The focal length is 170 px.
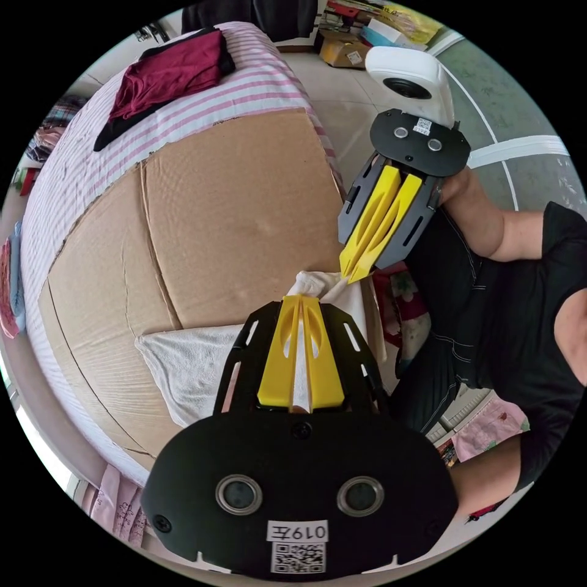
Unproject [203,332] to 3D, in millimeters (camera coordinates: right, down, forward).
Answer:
(-175, 66, 295)

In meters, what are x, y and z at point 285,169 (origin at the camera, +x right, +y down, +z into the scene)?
(-0.019, -0.235, 0.264)

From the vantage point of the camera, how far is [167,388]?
0.31 m

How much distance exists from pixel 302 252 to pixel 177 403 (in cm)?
46.0

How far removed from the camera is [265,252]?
0.964ft

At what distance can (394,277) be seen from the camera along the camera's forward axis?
0.77 metres

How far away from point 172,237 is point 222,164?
0.539ft

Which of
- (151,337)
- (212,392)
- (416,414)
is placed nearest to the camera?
(151,337)

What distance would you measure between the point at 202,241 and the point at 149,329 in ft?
0.78

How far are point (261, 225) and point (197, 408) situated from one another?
0.45 metres

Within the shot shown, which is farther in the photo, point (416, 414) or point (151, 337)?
point (416, 414)

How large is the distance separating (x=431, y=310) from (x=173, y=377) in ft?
3.23

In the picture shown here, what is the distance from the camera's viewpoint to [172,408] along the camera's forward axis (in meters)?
0.32

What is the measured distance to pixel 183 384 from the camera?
30.7cm

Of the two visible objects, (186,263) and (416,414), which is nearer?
(186,263)

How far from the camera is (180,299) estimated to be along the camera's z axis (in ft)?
0.96

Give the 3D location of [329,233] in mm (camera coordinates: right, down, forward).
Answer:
(63, -119, 301)

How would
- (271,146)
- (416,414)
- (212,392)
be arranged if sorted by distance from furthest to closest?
(416,414)
(212,392)
(271,146)

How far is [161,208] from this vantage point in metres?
0.24

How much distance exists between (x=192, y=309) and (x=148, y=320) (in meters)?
0.12

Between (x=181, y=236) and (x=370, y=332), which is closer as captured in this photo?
(x=181, y=236)

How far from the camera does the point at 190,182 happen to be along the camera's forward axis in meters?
0.24

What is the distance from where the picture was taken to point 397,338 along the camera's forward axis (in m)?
1.12
